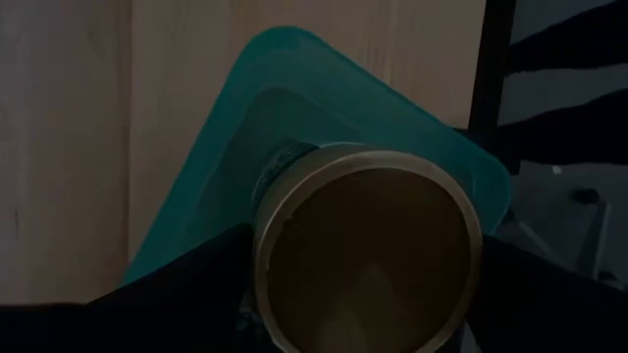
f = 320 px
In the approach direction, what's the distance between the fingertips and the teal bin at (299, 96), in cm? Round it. 9
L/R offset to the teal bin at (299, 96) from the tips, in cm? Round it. left 2
